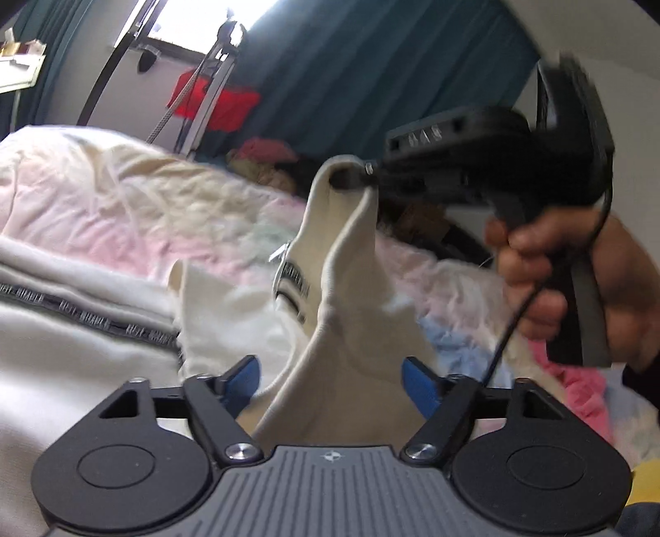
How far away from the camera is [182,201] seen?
0.42 m

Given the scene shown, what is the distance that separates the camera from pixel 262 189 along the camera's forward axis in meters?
0.61

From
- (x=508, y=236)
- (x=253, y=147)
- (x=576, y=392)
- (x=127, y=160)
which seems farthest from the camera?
(x=253, y=147)

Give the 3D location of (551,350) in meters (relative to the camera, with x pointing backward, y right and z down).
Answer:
(-0.160, 0.139, 0.039)

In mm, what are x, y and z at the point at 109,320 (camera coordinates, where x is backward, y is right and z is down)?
(-169, -153, 22)

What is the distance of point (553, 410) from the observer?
0.07 metres

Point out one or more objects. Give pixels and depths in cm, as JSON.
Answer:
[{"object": "cream hooded jacket", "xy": [83, 343], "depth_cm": 14.1}]

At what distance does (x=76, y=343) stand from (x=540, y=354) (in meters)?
1.13

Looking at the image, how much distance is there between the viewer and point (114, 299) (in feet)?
0.61

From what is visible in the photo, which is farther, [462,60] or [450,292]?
[462,60]

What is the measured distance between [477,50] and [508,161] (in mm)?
2204

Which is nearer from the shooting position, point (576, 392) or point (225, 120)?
point (576, 392)

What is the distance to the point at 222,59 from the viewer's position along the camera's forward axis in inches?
31.81

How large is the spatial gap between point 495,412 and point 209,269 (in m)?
0.33

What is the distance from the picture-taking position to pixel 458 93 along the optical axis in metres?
1.65

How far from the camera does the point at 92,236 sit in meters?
0.24

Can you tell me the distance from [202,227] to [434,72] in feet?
6.06

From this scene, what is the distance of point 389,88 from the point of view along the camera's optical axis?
1.50 metres
